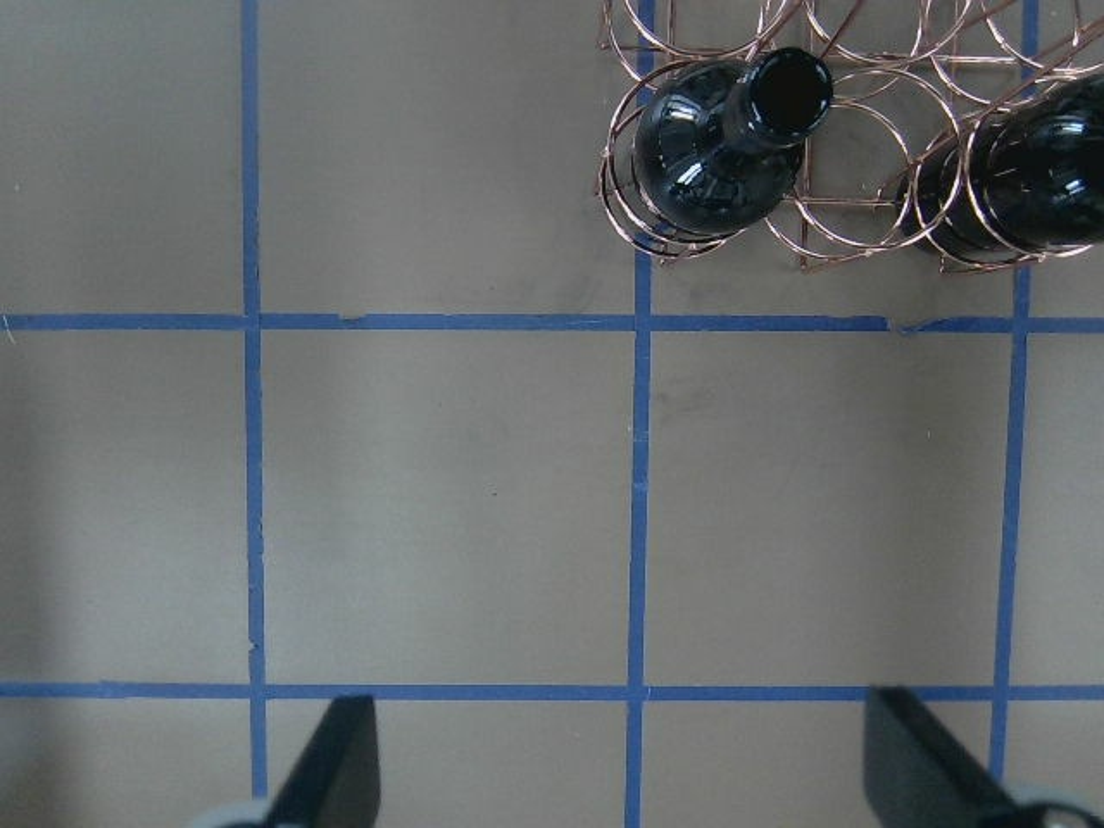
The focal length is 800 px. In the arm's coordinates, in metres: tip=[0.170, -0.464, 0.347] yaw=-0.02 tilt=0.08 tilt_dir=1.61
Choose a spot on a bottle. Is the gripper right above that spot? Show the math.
Bottle: at (746, 145)
Going straight down, the gripper lands at: (579, 496)
Error right in the picture: about 0.052 m
Error up in the picture: about 0.146 m
Picture right, in the arm's axes = (cos(yaw), sin(yaw)) = (cos(-0.02), sin(-0.02)) = (1.000, -0.020)
Picture up, in the arm's axes = (-sin(yaw), cos(yaw)) = (0.020, 1.000)
Move = error right * picture right + error up * picture up = 0.052 * (1.000, -0.020) + 0.146 * (0.020, 1.000) = (0.055, 0.145) m
Target = tip + move = (0.170, -0.464) + (0.055, 0.145) = (0.225, -0.319) m
Distance to move = sqrt(0.055^2 + 0.145^2) = 0.155 m
Lined up (within 0.02 m)? 0.155 >= 0.02, so no
